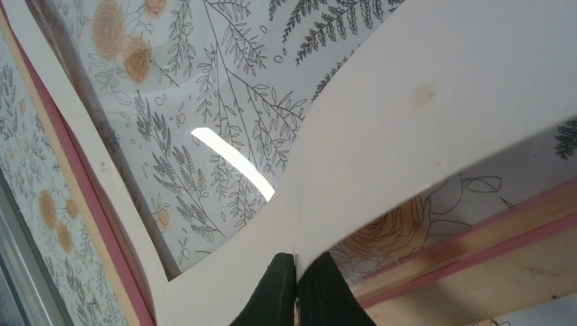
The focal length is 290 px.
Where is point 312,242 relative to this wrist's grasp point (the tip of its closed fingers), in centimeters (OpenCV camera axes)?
(0.8, 0.1, 3.8)

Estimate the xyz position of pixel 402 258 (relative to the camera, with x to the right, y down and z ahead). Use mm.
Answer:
(44, 36, 114)

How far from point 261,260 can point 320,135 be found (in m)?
0.07

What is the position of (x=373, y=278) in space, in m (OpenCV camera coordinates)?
(0.035, 0.047, 0.121)

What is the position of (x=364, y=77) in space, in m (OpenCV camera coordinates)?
(0.029, -0.034, 0.114)

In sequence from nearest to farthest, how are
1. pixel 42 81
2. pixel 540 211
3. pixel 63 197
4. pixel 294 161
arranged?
pixel 540 211 → pixel 294 161 → pixel 42 81 → pixel 63 197

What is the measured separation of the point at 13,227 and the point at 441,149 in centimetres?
46.1

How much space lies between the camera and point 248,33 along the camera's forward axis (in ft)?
0.46

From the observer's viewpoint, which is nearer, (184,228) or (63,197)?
(184,228)

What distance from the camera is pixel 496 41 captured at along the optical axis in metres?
0.09

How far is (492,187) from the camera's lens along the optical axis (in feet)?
0.32

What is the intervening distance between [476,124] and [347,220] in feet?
0.19

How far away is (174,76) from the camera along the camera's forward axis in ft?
0.56

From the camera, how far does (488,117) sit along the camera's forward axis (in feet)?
0.31

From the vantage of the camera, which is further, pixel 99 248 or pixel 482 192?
pixel 99 248

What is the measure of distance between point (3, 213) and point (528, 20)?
51.6 cm

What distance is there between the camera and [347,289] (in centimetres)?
6.5

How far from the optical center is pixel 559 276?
8.9 centimetres

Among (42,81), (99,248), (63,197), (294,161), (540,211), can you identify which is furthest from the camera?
(63,197)

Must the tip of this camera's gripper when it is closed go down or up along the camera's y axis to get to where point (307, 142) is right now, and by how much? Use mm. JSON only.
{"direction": "up", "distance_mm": 44}

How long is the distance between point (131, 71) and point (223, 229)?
0.404 feet

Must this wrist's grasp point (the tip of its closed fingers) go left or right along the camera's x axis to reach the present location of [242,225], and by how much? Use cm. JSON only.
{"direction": "left", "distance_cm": 2.7}

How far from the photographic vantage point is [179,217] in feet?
0.60

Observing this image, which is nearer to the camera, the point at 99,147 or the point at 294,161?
the point at 294,161

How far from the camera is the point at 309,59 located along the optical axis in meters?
0.13

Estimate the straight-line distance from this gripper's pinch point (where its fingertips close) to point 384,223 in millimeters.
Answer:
43

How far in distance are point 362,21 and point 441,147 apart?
0.186 feet
